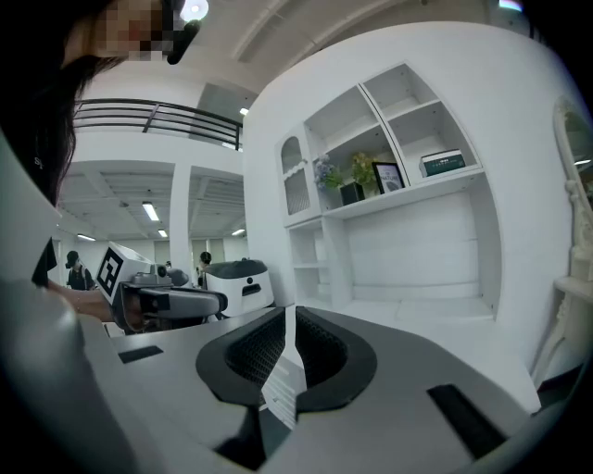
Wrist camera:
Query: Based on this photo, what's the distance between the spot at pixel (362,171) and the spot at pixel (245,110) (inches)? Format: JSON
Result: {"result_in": 121.2}
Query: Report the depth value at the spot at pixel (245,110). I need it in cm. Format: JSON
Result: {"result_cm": 221.3}
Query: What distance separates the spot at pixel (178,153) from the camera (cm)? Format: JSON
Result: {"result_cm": 138.1}
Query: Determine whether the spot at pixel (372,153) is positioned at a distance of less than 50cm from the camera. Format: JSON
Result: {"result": false}
